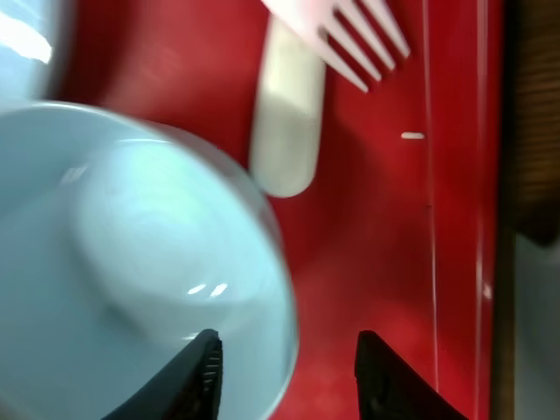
Does the surface at (75, 179) lie farther from the camera than the white fork at (341, 37)? yes
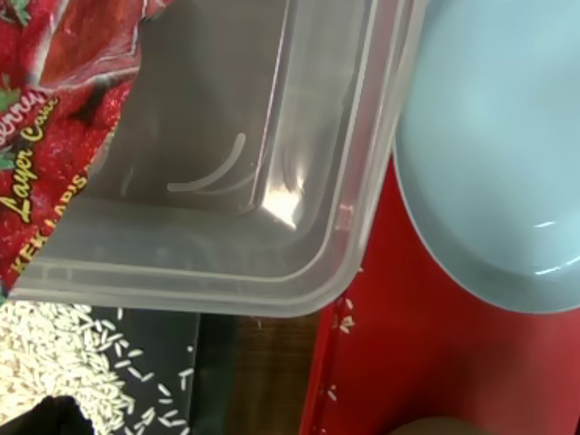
Does the surface at (91, 222) lie farther from the camera than the surface at (380, 316)? no
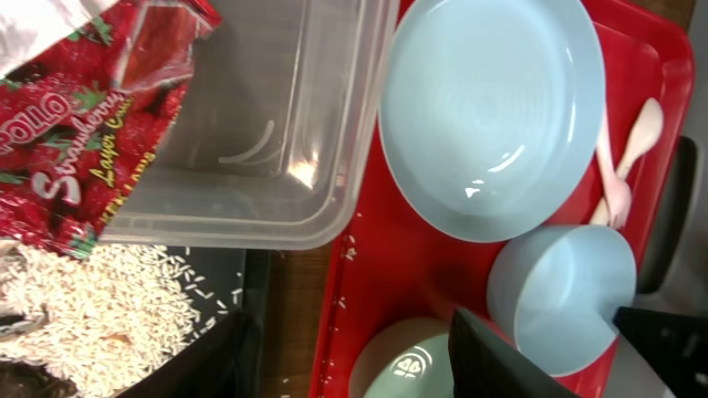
Does the surface at (91, 157) lie farther from the camera than the surface at (485, 377)? yes
